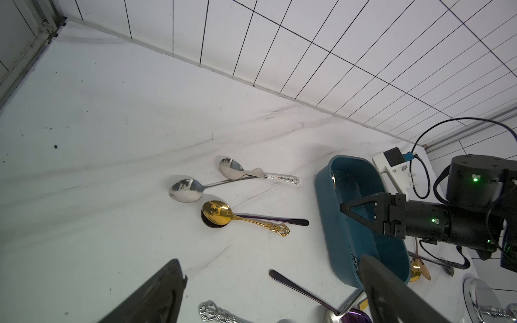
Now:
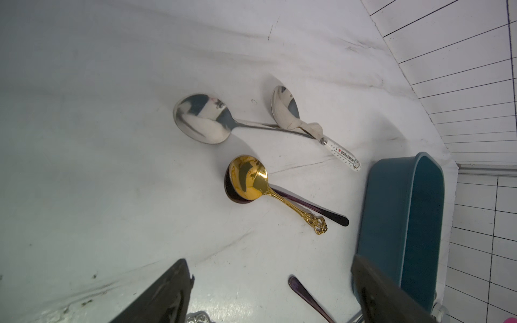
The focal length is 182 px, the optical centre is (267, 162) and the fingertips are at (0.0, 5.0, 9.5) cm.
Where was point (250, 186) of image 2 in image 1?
[219, 216]
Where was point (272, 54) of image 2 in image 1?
[216, 145]
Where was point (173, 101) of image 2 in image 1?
[166, 189]
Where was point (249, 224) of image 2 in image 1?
[228, 241]
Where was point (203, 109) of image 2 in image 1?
[182, 186]
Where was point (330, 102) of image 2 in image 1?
[264, 152]
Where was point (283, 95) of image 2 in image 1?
[227, 162]
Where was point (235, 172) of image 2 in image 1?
[206, 211]
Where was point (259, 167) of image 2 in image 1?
[220, 204]
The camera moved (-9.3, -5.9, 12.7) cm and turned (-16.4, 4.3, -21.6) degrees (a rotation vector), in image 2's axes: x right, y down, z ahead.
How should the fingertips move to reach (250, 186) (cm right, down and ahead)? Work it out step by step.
Match in image 1: (219, 216)
Lens distortion: small
With the camera's turn undone = (219, 216) rotated by (16.4, -4.3, 21.6) degrees = (199, 141)
Shift in x = 199 - 250 = -51 px
Pixels from centre = 199 - 267 = -68 px
Depth = (focal length × move right - pixels from centre × move ahead) / shift = (182 × (-9.3) - (-68) × 12.7) / (-51) = (-1692.6 - (-863.6)) / (-51) = -829 / (-51) = 16.3 cm
Right of the camera = (x - centre x) × depth / focal length = (250 - 267) × 16.3 / 182 = -1.5 cm
Down from the camera = (y - centre y) × depth / focal length = (186 - 162) × 16.3 / 182 = 2.1 cm
From the fingertips = (right, down, depth) - fingertips = (-1.5, 2.1, 16.3) - (0.0, 5.0, 9.5) = (-1.5, -2.9, 6.8) cm
Between the fingers? no
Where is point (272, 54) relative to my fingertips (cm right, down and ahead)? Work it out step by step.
Match in image 1: (216, 145)
Lens distortion: small
With the camera's turn undone = (216, 145) rotated by (16.4, -4.3, 21.6) degrees = (217, 66)
Shift in x = 217 - 272 = -55 px
Pixels from centre = 217 - 267 = -50 px
Depth = (focal length × move right - pixels from centre × move ahead) / shift = (182 × (-9.3) - (-50) × 12.7) / (-55) = (-1692.6 - (-635)) / (-55) = -1057.6 / (-55) = 19.2 cm
Right of the camera ≈ 0.5 cm
Down from the camera ≈ -10.7 cm
From the fingertips = (right, down, depth) - fingertips = (0.5, -10.7, 19.2) - (0.0, 5.0, 9.5) = (0.5, -15.7, 9.7) cm
Between the fingers? no
